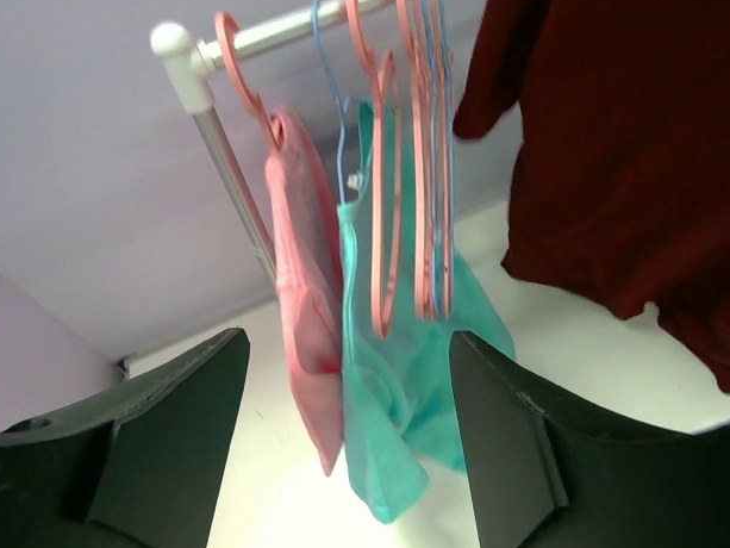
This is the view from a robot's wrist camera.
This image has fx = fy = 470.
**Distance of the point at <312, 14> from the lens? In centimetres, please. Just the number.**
36.1

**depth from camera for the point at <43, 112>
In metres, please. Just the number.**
0.517

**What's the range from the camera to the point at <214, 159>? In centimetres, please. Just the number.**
41.6

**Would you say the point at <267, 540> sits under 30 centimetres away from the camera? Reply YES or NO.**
NO

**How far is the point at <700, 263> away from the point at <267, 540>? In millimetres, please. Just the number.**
595

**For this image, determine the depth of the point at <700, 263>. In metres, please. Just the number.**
0.497

